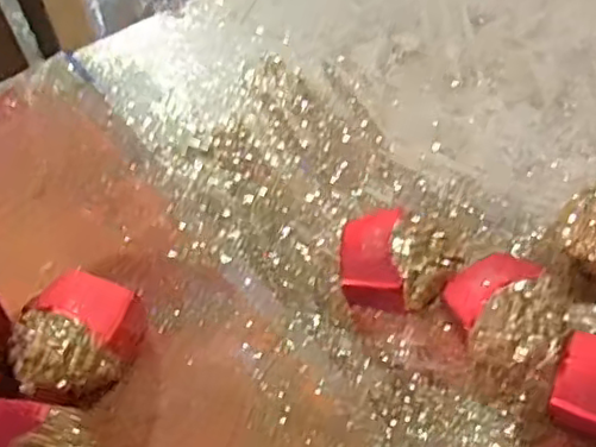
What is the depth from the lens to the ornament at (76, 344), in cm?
47.4
